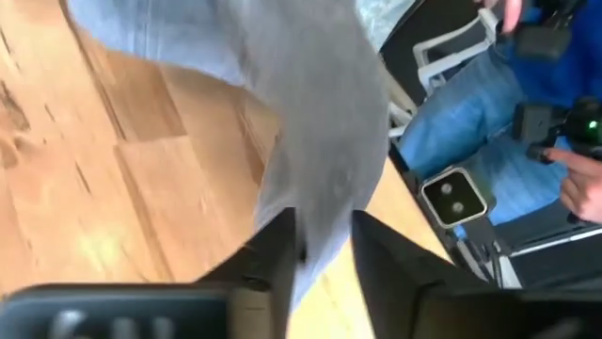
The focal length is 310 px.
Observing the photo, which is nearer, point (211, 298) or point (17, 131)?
point (211, 298)

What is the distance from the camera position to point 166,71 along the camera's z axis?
22.1cm

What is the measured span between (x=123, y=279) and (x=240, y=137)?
11.9cm

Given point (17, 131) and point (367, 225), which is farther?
point (17, 131)

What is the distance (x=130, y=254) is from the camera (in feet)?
0.50

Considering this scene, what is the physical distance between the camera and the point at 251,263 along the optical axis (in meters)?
0.07

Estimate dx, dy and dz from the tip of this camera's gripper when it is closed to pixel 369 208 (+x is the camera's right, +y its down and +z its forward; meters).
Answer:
(0.047, 0.012, 0.153)

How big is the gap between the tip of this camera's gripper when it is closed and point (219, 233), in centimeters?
9.7

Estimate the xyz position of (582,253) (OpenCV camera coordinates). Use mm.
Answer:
(1575, 456, 1700)

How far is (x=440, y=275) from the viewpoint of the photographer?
6.2 cm

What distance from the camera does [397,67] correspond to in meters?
2.21

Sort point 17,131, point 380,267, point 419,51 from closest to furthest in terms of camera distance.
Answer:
point 380,267
point 17,131
point 419,51

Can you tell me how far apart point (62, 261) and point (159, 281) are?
43 mm

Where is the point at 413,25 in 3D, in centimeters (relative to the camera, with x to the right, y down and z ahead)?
(74.4, -99.2, 204.4)

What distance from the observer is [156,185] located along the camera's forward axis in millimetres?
177

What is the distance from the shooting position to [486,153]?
70.1 cm

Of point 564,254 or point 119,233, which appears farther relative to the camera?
point 564,254

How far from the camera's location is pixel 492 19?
4.069 ft

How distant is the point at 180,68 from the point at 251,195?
0.11 meters

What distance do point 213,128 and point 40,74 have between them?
0.331 ft

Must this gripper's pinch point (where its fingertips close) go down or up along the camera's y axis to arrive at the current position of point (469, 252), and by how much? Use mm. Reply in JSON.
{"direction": "down", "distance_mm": 56}

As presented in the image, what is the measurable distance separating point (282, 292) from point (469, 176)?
0.24 metres

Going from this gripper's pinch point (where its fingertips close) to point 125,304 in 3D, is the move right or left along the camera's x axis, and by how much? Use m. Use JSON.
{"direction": "left", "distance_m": 0.030}

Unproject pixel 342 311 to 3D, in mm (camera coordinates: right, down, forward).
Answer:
(26, 92, 202)

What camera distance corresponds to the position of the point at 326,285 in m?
0.20

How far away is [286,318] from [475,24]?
1.63 metres

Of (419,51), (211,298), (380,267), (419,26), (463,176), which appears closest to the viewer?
(211,298)
